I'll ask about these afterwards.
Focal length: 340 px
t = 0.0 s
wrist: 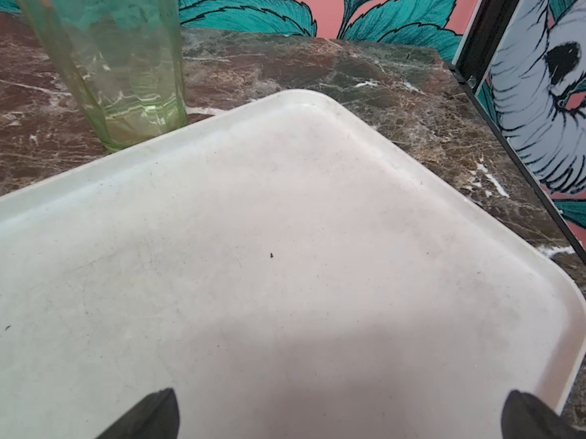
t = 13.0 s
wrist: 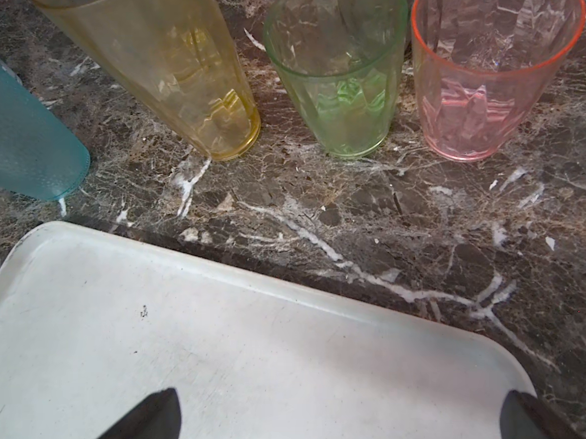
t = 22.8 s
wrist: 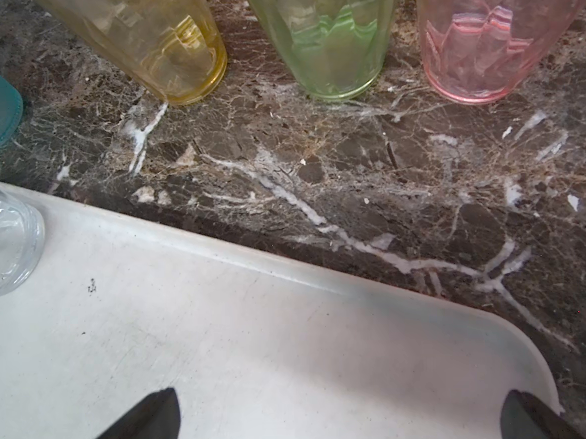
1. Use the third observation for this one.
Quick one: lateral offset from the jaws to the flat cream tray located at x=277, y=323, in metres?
Left by 0.030 m.
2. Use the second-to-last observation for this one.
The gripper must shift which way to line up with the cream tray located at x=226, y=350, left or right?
Left.
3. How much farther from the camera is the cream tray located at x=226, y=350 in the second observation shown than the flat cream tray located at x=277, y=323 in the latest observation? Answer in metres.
0.039 m.
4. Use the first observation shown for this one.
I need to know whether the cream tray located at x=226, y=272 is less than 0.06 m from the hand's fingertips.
Nope.
